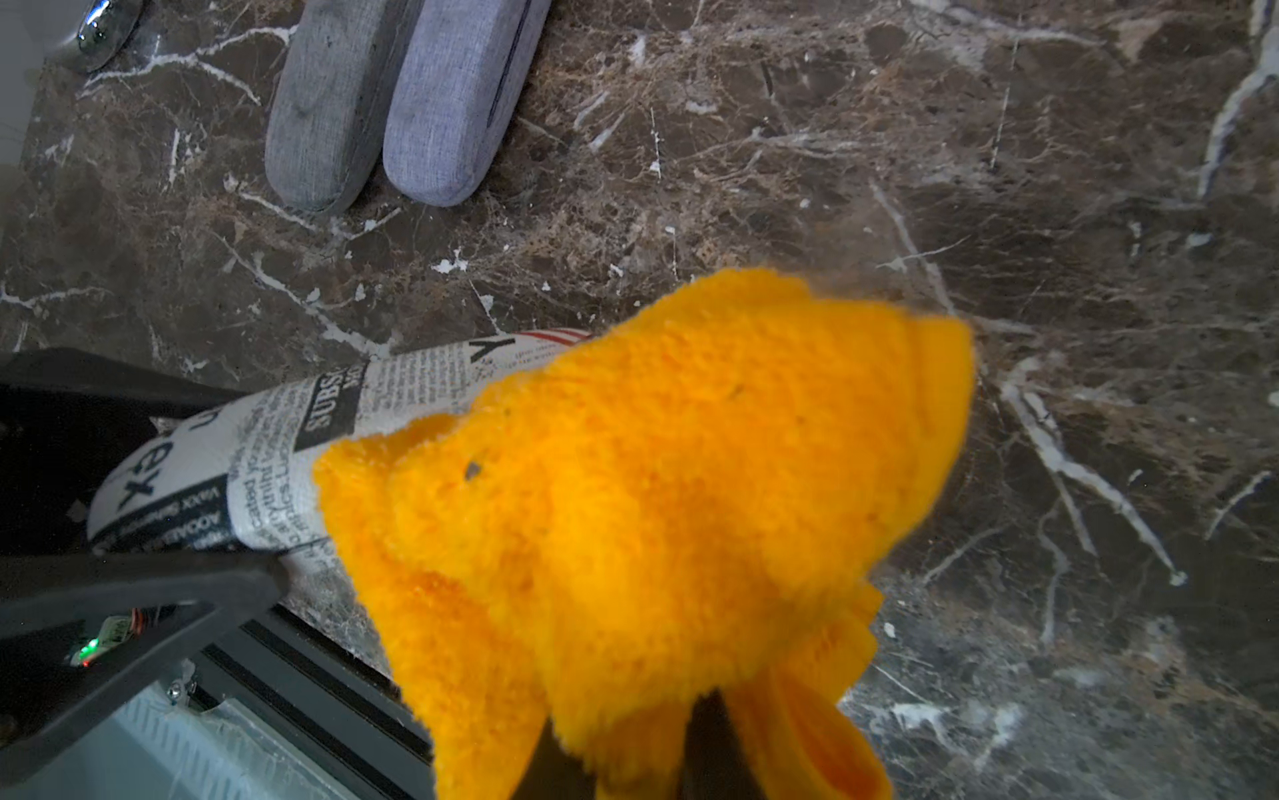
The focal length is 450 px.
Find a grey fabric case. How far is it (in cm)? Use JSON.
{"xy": [468, 59], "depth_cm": 21.3}
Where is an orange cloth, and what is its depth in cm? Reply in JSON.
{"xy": [615, 545], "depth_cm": 6.2}
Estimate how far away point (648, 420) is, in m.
0.064
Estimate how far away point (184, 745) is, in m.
0.297
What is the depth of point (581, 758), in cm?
6.2
